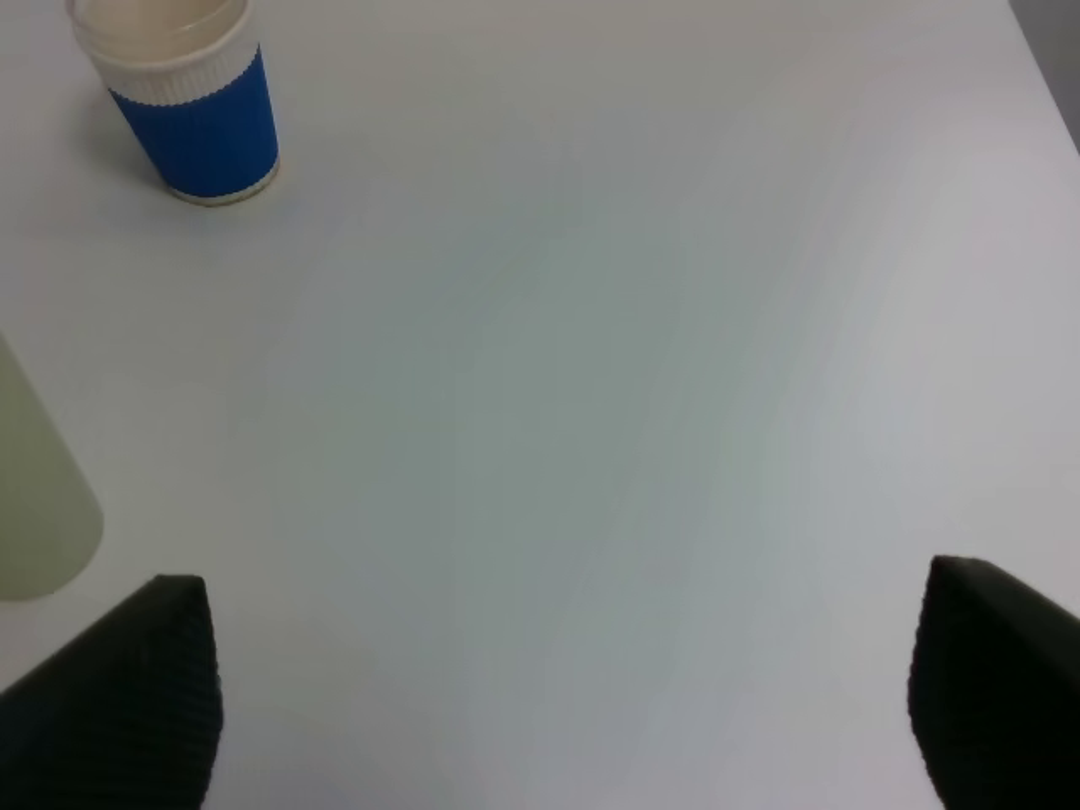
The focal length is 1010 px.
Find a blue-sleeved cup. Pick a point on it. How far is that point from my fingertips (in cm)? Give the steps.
Where the fingertips would meet: at (576, 672), depth ≈ 12.0 cm
Blue-sleeved cup: at (178, 63), depth ≈ 41.0 cm
Forward = object depth − fingertip depth = 41.0 − 12.0 = 29.0 cm
Right of the fingertips ≈ -14.8 cm
Down from the fingertips ≈ -17.0 cm
Total distance = √(forward² + right² + down²) = √(29.0² + (-14.8)² + (-17.0)²) = 36.7 cm
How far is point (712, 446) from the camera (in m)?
0.403
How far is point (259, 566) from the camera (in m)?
0.377
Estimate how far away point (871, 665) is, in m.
0.349
